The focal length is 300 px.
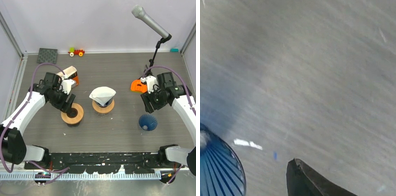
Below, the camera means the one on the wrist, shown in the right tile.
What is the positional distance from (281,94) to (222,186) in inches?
3.70

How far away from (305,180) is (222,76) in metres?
0.17

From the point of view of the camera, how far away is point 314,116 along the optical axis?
0.922ft

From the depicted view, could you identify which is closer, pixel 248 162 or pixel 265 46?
pixel 265 46

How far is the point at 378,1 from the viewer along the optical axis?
0.26m

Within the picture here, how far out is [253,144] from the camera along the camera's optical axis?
280 mm

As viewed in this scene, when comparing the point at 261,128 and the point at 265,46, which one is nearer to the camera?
the point at 265,46

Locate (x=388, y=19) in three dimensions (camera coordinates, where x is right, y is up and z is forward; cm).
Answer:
(6.9, 6.1, 26.5)

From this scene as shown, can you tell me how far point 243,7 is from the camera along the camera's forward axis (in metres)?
0.24

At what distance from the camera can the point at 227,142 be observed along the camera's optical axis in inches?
10.80

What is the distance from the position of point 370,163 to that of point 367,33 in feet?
0.41

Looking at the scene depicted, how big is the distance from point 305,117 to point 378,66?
0.240ft

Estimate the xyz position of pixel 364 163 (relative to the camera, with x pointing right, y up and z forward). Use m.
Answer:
(0.063, -0.064, 0.307)

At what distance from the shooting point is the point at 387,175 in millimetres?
315

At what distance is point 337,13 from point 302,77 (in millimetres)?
57

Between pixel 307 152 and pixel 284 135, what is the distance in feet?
0.10

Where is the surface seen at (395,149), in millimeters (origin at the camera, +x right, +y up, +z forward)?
(90, -49, 307)

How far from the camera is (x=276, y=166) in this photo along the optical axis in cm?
29.2

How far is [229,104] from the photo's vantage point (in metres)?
0.26

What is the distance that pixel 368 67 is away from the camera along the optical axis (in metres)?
0.28

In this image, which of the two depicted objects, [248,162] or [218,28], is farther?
[248,162]
